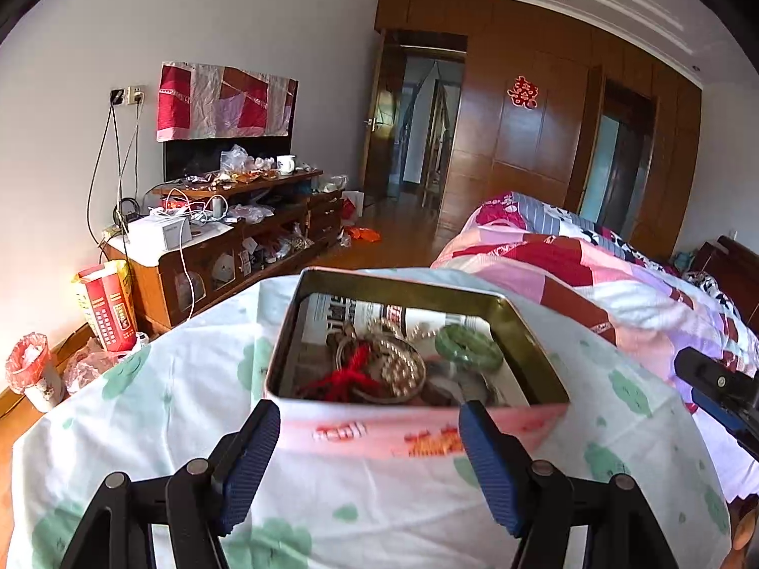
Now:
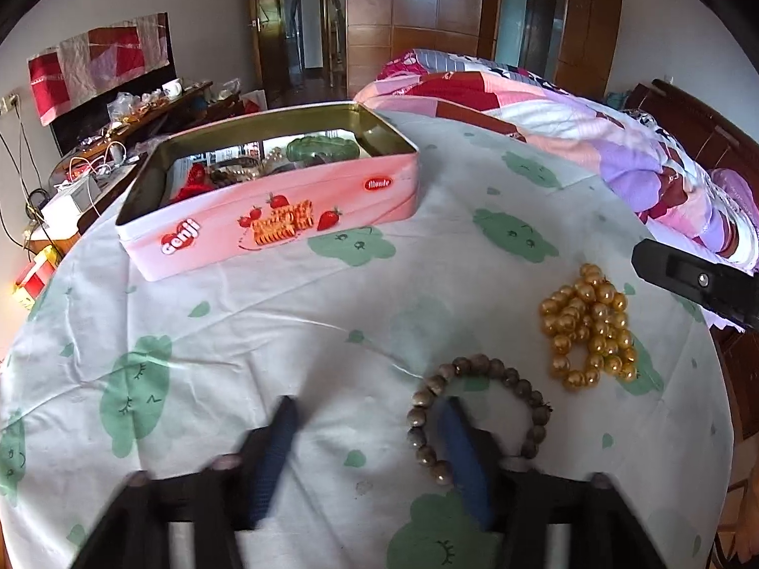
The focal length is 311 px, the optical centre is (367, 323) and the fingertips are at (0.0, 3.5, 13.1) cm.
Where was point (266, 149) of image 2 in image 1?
[408, 320]
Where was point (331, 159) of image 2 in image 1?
[479, 370]
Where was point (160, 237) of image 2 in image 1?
[318, 425]
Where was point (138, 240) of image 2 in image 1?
[294, 420]
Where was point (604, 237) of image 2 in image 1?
[675, 470]
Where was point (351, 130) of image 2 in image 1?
[488, 320]
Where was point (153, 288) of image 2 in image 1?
[285, 460]
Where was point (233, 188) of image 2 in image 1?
[413, 410]
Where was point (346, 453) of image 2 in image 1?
out of view
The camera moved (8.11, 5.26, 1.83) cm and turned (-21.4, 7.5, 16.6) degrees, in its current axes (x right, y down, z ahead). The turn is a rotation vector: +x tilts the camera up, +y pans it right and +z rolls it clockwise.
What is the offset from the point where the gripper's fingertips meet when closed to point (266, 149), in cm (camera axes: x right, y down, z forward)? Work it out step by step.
In image 1: (408, 320)
Lens distortion: too large to triangulate
Depth by eye ~ 25.6 cm
Right of the camera ~ -9.9 cm
Down from the camera ~ -16.9 cm
Offset = (right, down, depth) - fingertips = (-9.9, -16.9, 25.6) - (0.0, 3.5, 13.1) = (-9.9, -20.4, 12.5) cm
Would the fingertips close on that exact spot? no
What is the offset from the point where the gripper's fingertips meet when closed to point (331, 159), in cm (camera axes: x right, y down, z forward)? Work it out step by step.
In image 1: (479, 370)
Lens distortion: too large to triangulate
Depth by eye ~ 21.5 cm
Right of the camera ~ -2.8 cm
Down from the camera ~ -12.6 cm
Offset = (right, down, depth) - fingertips = (-2.8, -12.6, 21.5) - (0.0, 3.5, 13.1) = (-2.8, -16.1, 8.4) cm
Would the fingertips close on that exact spot? no
